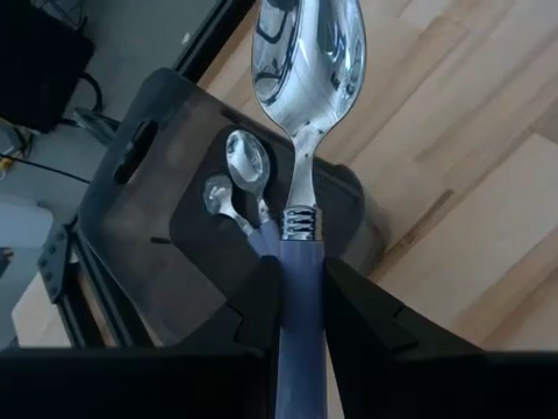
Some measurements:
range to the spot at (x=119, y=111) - 5.9 ft
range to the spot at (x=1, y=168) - 7.6 ft
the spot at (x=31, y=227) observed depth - 6.2 ft
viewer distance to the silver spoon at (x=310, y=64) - 0.4 ft
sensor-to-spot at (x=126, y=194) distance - 1.0 ft
